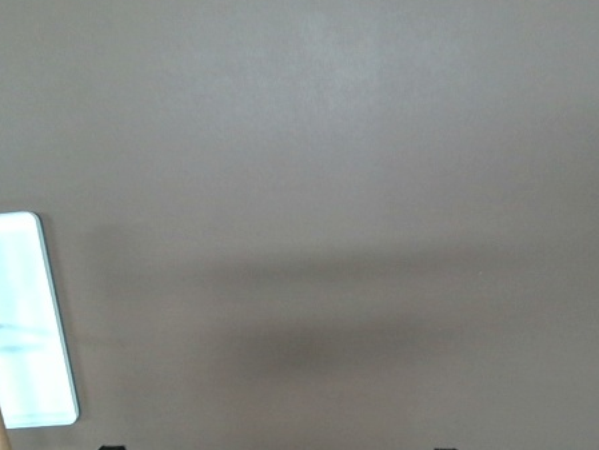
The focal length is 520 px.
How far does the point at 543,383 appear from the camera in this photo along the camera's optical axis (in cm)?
53.1

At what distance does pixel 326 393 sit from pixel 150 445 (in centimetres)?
21.0

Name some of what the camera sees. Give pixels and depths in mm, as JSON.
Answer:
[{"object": "rack", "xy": [14, 326], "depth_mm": 557}]

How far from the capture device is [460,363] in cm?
53.4

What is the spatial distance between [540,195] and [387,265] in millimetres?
165

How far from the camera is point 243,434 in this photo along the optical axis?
22.11 inches

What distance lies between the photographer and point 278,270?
53.3 centimetres

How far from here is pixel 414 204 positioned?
51.4 cm

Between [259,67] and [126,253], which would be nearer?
[259,67]

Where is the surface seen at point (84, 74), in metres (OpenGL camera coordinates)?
(-0.208, 0.145, -0.517)

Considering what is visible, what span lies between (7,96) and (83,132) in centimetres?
8.1

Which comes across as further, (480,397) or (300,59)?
(480,397)

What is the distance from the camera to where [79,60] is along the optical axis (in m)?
0.516

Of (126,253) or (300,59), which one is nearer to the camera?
(300,59)

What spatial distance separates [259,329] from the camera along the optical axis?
54.3 centimetres

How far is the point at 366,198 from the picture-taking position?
1.695 ft

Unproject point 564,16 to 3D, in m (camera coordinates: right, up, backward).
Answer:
(0.245, 0.192, -0.481)

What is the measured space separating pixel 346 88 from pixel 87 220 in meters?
0.293
